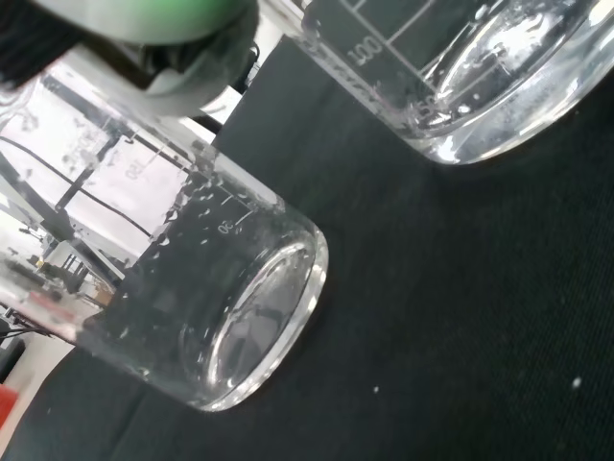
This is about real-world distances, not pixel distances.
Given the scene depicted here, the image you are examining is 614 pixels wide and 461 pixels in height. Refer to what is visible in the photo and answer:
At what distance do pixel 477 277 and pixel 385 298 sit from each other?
0.088ft

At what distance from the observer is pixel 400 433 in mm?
102

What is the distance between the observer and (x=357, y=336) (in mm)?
132

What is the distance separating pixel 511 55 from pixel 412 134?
0.090 feet

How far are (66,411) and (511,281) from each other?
0.967ft

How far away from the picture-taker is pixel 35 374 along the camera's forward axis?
0.570 m

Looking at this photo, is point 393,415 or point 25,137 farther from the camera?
point 25,137

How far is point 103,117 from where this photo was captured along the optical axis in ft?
0.449

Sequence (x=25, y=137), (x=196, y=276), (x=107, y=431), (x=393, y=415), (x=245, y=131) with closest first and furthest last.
1. (x=393, y=415)
2. (x=25, y=137)
3. (x=196, y=276)
4. (x=107, y=431)
5. (x=245, y=131)

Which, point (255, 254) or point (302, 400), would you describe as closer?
point (302, 400)

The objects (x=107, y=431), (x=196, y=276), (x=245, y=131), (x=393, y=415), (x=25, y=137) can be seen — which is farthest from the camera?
(x=245, y=131)

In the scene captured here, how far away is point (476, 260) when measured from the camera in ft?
0.373

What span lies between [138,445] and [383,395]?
0.123 m

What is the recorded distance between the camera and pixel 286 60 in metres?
0.459

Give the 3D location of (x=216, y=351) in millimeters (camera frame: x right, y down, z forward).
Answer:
(-25, 32, 157)

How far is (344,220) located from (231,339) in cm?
4.9

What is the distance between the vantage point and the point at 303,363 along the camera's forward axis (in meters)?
0.144

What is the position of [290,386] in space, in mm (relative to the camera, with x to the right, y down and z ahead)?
(-5, 38, 142)

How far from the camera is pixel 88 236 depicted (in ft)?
0.461

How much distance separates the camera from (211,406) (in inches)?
6.34

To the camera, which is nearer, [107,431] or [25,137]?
[25,137]

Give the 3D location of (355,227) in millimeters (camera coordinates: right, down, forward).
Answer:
(13, -1, 168)

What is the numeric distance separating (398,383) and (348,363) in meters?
0.019
